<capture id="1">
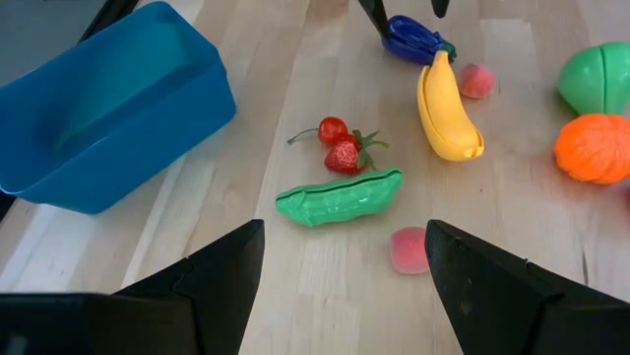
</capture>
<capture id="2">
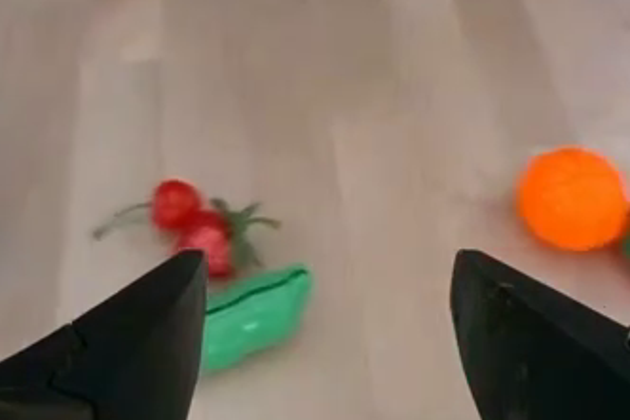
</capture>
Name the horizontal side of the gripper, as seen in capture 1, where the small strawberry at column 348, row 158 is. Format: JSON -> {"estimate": "right"}
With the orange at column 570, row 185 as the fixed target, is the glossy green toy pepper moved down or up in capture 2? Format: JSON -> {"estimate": "up"}
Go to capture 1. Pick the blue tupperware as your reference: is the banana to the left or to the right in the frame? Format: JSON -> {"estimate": "right"}
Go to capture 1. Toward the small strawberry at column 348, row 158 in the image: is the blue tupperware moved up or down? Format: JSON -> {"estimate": "down"}
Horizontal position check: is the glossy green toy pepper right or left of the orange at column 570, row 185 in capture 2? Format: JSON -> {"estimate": "left"}
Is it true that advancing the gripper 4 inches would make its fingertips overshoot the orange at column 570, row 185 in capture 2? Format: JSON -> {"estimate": false}
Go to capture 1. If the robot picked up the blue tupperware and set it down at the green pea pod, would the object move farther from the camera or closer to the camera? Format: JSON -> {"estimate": "closer"}
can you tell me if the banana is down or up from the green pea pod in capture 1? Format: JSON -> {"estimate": "up"}
